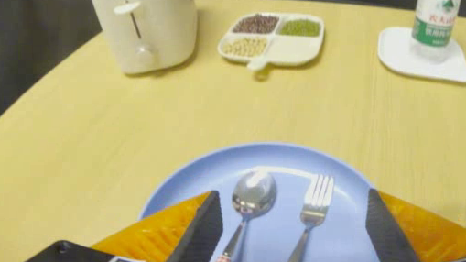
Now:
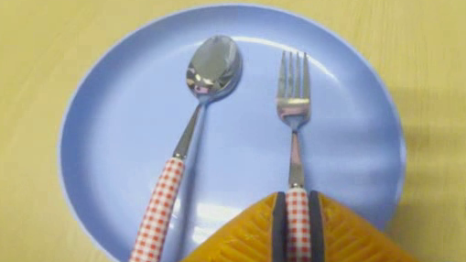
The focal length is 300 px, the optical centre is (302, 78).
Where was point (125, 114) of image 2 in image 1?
hidden
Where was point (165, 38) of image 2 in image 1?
[208, 170]
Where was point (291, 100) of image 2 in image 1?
[313, 214]
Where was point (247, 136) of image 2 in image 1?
[282, 243]
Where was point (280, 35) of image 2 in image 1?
[299, 163]
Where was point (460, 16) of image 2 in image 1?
[453, 116]
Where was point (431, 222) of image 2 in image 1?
out of view
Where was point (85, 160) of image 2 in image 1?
out of view
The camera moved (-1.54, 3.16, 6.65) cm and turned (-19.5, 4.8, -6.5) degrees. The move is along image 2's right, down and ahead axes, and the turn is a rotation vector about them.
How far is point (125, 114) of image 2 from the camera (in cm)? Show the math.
In image 1: hidden, so can't triangulate
Depth by eye ≈ 18.1 cm
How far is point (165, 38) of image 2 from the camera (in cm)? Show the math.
In image 1: (208, 170)
Lens distortion: too large to triangulate
Depth by eye ≈ 20.9 cm
